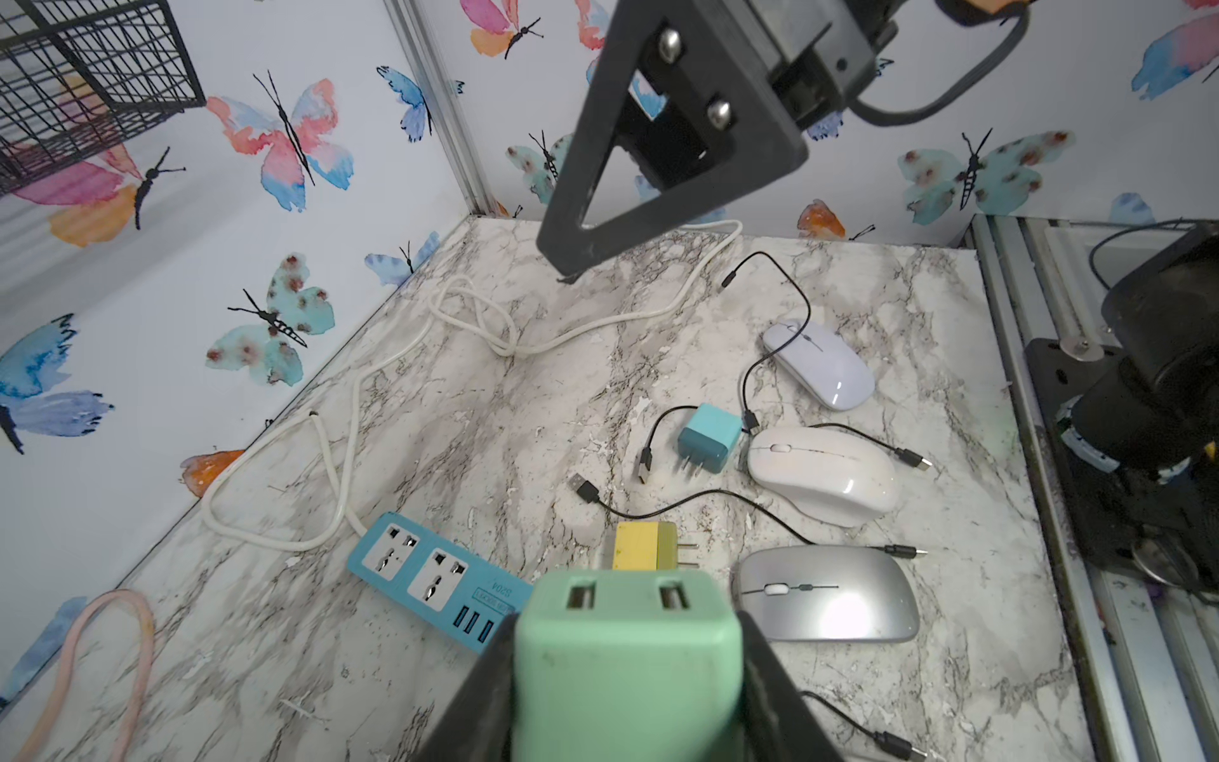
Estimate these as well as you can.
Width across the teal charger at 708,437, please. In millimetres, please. 42 mm
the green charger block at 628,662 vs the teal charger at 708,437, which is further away the teal charger
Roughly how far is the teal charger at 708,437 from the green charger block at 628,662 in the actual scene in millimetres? 296 mm
